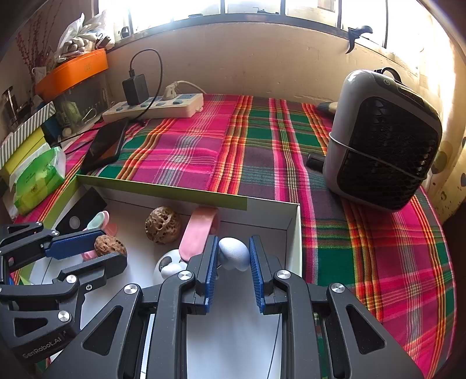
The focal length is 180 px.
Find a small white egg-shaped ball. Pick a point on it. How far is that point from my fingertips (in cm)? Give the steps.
Where the fingertips would meet: pixel (233, 245), depth ≈ 12.9 cm
Small white egg-shaped ball: pixel (233, 255), depth ≈ 10.9 cm
Ahead = object depth - fingertip depth = 10.9 - 12.9 = -2.0 cm
Right of the fingertips ≈ 0.0 cm
Down from the fingertips ≈ 0.1 cm
Distance = √(ahead² + right² + down²) = √((-2.0)² + 0.0² + 0.1²) = 2.0 cm
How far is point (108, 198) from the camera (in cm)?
17.0
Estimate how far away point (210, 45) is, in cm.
32.1
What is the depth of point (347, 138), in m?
0.12
